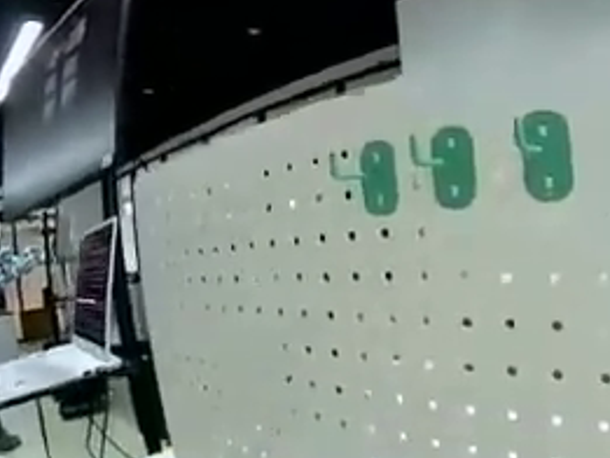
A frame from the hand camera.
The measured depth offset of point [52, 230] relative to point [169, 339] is 3.29 m.
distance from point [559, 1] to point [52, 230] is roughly 4.03 m
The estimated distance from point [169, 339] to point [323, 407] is 0.23 m.
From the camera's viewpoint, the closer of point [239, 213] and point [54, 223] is point [239, 213].
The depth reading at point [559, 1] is 2.40 m.
